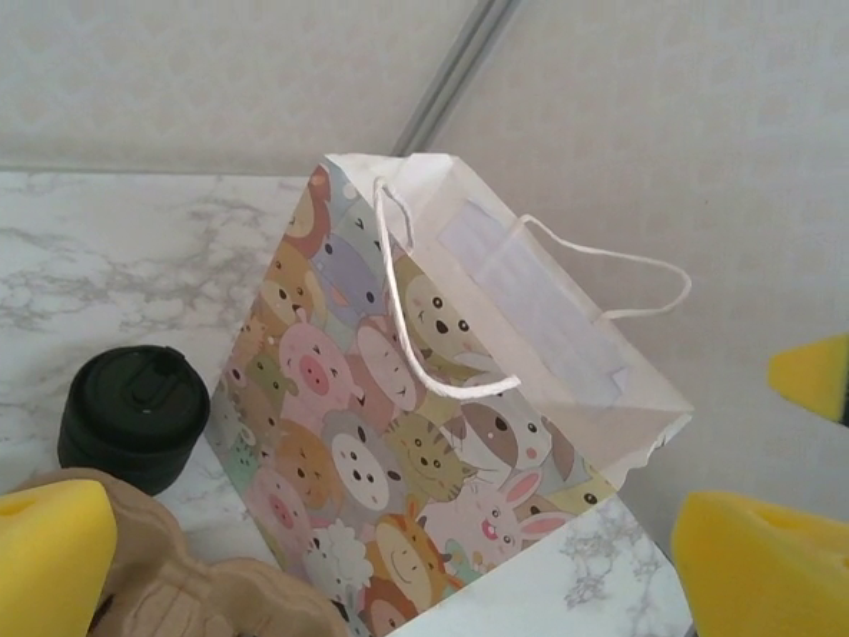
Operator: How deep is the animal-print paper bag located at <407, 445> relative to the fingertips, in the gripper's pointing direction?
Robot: approximately 165 mm
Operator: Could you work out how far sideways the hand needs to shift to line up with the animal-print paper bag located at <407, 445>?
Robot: 6 mm to the right
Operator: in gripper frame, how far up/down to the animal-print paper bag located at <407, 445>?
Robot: 123 mm down
